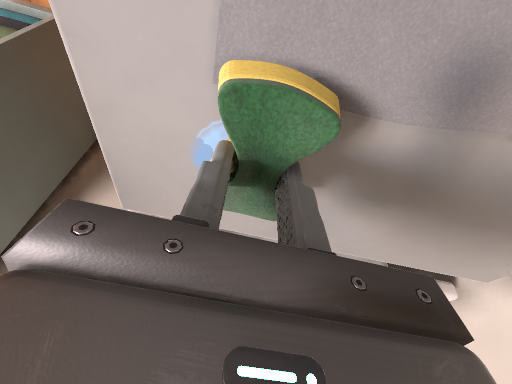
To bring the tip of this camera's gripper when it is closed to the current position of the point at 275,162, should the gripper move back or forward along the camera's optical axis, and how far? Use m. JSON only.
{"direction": "back", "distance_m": 0.019}

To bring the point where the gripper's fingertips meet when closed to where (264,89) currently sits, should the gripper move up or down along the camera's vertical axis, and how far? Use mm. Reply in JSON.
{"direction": "up", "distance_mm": 26}

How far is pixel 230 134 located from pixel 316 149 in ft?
0.143

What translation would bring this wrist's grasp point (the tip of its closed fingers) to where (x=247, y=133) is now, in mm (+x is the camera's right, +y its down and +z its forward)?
(-4, -11, -32)

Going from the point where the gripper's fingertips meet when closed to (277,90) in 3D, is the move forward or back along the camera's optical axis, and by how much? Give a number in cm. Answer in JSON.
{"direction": "back", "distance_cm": 4.7}

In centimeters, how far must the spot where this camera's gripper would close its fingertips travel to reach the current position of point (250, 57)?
6.9

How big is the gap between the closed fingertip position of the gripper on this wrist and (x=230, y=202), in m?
0.034

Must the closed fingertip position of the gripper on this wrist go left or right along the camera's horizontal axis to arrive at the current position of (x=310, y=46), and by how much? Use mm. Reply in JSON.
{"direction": "right", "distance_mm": 33}

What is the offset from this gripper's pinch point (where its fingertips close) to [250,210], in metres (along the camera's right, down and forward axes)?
(-0.004, 0.032, 0.022)

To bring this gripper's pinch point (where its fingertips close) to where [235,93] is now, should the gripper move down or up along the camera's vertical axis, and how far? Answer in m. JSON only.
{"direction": "up", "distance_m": 0.025}

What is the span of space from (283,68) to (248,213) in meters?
0.099

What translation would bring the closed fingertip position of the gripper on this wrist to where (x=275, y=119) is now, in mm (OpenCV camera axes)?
(9, -16, -37)

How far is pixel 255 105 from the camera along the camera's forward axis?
0.357 feet

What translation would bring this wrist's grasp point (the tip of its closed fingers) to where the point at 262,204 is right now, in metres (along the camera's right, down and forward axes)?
(0.004, 0.027, 0.012)

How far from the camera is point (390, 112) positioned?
0.573ft

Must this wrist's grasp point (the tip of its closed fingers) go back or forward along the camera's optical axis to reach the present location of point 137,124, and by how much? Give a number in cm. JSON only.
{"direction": "forward", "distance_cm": 5.5}

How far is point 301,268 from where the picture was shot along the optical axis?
0.064 metres

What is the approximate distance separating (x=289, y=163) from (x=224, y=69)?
0.057 metres

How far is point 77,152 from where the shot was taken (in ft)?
3.470

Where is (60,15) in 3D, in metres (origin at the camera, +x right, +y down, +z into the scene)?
(-0.122, -0.110, 0.148)
